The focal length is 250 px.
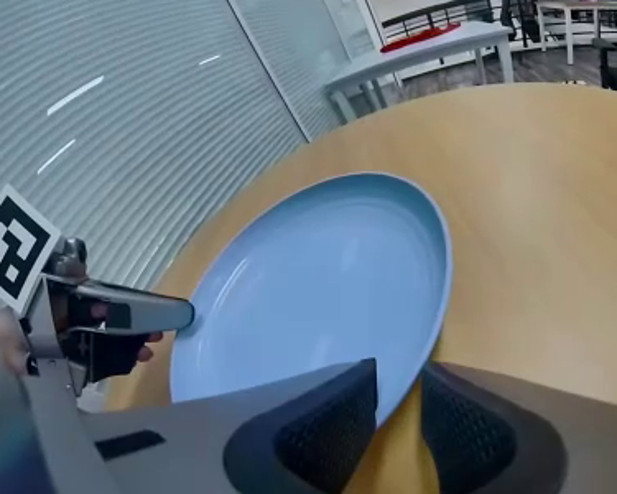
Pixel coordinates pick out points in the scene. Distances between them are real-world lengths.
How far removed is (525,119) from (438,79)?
3457 millimetres

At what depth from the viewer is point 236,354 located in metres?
0.217

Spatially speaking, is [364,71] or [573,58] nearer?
[364,71]

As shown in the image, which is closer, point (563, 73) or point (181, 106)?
point (181, 106)

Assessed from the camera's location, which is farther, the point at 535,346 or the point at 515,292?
the point at 515,292

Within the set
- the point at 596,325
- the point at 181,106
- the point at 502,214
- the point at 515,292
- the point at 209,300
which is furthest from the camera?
the point at 181,106

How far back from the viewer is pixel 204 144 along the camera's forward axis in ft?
2.310

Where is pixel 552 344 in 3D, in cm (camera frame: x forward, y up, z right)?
(8.9, -5.8, 12.8)

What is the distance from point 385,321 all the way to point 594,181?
0.215 meters

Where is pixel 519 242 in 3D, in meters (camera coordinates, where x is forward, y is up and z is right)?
(0.136, 0.002, 0.149)

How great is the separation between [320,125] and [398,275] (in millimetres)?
1212

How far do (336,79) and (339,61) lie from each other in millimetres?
426

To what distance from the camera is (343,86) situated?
3.921 ft

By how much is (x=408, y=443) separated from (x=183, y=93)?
2.807ft

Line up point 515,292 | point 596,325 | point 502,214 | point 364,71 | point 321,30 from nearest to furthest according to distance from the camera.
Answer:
point 596,325
point 515,292
point 502,214
point 364,71
point 321,30

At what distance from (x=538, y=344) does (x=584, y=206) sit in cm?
12.4

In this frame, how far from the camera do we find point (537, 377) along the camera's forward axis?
8.6 centimetres

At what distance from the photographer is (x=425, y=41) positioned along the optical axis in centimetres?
103.9

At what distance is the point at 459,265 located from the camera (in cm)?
15.8

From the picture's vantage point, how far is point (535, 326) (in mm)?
100

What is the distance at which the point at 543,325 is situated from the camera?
0.319 feet

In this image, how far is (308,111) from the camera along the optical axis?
3.651 feet

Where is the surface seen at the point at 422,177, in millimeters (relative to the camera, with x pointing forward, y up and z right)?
(252, 80, 123)
